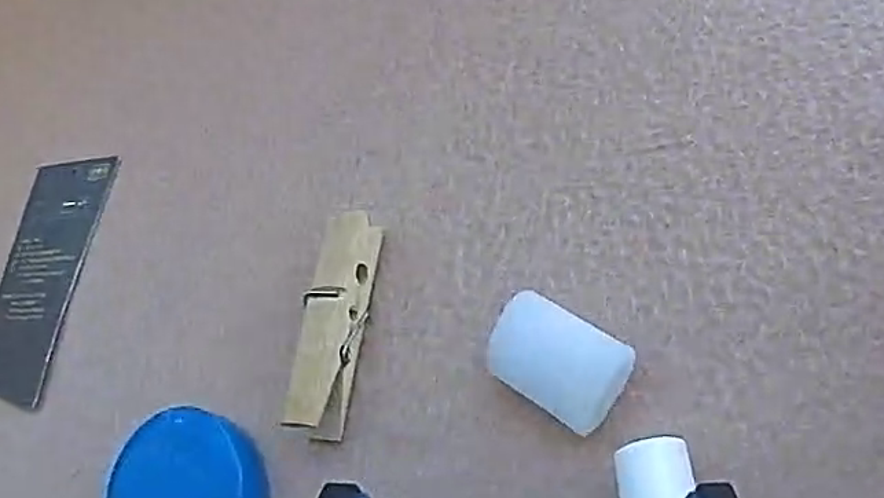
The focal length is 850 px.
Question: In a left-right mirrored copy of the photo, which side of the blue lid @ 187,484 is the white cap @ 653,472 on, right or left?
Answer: left

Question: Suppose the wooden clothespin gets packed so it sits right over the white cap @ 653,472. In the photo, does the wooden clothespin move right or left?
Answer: right

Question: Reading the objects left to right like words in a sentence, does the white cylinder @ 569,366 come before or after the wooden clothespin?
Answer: after

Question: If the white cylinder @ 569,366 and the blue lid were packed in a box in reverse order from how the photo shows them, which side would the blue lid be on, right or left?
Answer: right

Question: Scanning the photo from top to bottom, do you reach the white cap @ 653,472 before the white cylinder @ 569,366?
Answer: no

